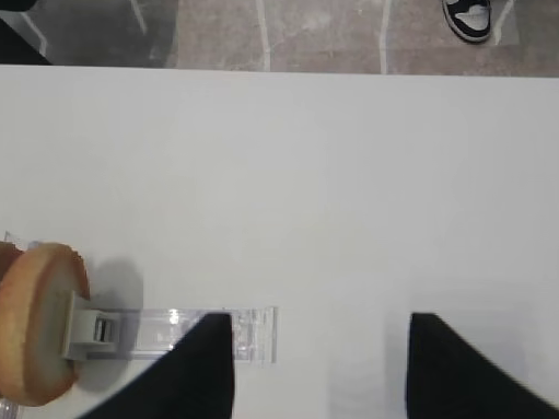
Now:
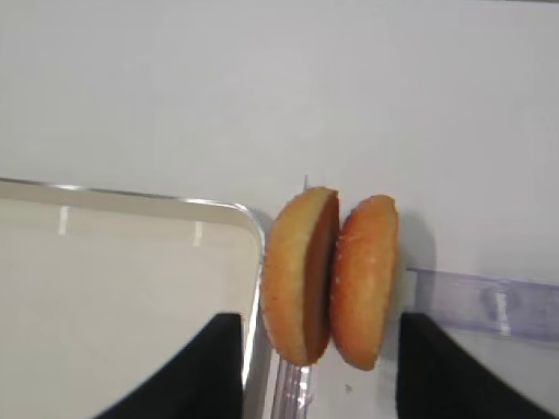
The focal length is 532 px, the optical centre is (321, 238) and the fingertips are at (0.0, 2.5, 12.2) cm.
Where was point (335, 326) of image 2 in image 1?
out of view
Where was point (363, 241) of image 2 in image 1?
[7, 285]
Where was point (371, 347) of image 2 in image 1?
[14, 380]
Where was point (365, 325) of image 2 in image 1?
[6, 360]
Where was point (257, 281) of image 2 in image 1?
out of view
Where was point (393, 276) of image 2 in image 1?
[35, 313]
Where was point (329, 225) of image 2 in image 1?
out of view
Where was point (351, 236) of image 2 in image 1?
[2, 282]
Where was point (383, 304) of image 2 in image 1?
[20, 340]
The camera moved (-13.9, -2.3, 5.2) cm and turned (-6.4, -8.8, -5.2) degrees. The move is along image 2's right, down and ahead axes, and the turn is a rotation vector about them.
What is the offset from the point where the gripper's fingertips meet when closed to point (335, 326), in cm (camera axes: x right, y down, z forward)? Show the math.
Match in image 1: out of view, so can't triangulate
Estimated depth: about 25.9 cm
Right of the camera = (x - centre x) * depth / focal length = (335 - 321) * 25.9 / 532 = 0.7 cm
Down from the camera = (y - centre y) * depth / focal length = (326 - 238) * 25.9 / 532 = 4.3 cm
From the fingertips = (right, down, depth) - fingertips = (0.7, 4.3, 25.9) - (0.0, 2.5, 12.2) = (0.7, 1.8, 13.7) cm
Between the fingers? no
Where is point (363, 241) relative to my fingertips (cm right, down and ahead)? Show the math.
Match in image 1: (7, 285)
Lens distortion: small
Without the rotation = (7, 285) rotated by (6.4, 8.8, 5.2) degrees = (109, 201)
Shift in x = 109 - 363 = -254 px
Pixels from centre = 109 - 321 = -212 px
Depth = (focal length * move right - pixels from centre * move ahead) / shift = (532 * (-13.9) - (-212) * 5.2) / (-254) = (-7394.8 - (-1102.4)) / (-254) = -6292.4 / (-254) = 24.8 cm
Right of the camera = (x - centre x) * depth / focal length = (363 - 321) * 24.8 / 532 = 2.0 cm
Down from the camera = (y - centre y) * depth / focal length = (241 - 238) * 24.8 / 532 = 0.1 cm
From the fingertips = (right, down, depth) - fingertips = (2.0, 0.1, 24.8) - (0.0, 2.5, 12.2) = (2.0, -2.4, 12.6) cm
Between the fingers? no
